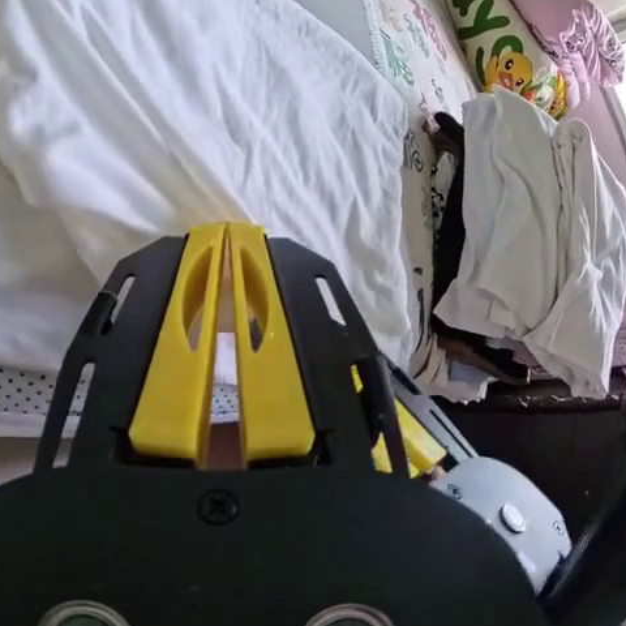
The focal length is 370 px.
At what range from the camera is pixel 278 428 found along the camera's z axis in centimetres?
7.1

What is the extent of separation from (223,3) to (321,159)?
0.654ft

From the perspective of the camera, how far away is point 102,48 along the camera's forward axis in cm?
18.4

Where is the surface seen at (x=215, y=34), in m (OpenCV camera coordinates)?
(-0.081, -0.257, 0.266)

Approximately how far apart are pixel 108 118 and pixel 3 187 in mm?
88

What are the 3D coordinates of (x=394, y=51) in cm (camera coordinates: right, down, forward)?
(21.7, -56.8, 69.0)

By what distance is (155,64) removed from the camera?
22.2 cm

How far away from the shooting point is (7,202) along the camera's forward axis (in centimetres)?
16.0

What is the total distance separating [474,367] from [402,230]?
33.6cm

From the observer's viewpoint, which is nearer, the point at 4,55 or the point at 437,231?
the point at 4,55

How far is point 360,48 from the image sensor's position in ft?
1.708

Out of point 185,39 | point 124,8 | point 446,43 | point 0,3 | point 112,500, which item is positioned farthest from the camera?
point 446,43

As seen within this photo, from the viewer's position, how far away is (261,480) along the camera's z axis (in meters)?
0.059

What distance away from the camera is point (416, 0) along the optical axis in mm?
974

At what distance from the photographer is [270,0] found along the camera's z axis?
320mm

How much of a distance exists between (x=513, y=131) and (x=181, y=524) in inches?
31.31

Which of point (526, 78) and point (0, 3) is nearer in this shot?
point (0, 3)

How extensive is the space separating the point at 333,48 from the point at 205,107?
0.249 m

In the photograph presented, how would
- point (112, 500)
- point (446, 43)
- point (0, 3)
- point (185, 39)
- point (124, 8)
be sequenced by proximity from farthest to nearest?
point (446, 43) → point (185, 39) → point (124, 8) → point (0, 3) → point (112, 500)

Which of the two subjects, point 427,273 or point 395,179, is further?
point 427,273

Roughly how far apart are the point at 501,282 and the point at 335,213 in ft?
1.181

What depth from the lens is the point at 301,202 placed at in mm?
352

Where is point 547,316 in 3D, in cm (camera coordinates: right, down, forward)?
(41.8, 2.7, 60.5)
